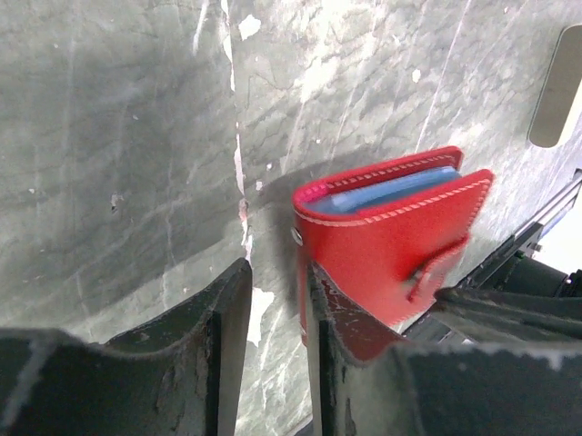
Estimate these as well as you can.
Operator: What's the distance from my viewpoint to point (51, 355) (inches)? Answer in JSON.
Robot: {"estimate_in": 1.3}
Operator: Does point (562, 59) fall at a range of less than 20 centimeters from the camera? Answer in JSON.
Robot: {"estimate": false}
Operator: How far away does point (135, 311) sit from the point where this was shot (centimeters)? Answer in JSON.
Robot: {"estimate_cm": 14.7}
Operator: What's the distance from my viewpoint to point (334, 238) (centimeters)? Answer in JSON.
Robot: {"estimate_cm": 13.9}
